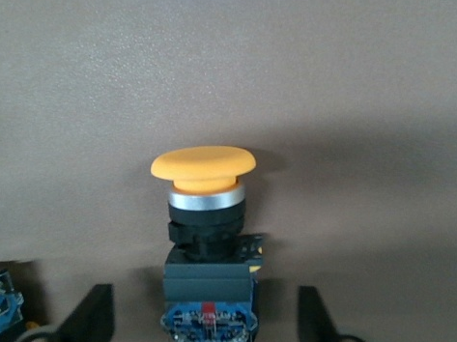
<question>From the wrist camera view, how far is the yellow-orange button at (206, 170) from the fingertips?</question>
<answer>6.6 cm</answer>
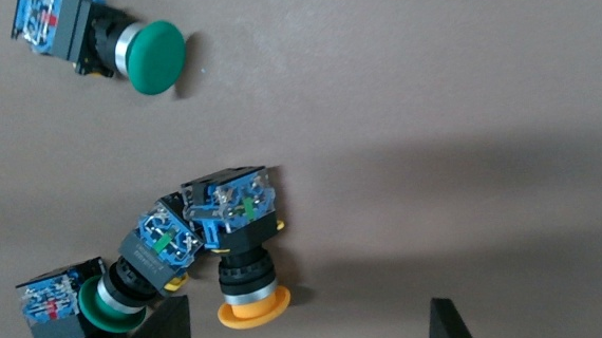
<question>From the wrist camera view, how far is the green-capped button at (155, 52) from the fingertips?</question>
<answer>14.4 cm</answer>
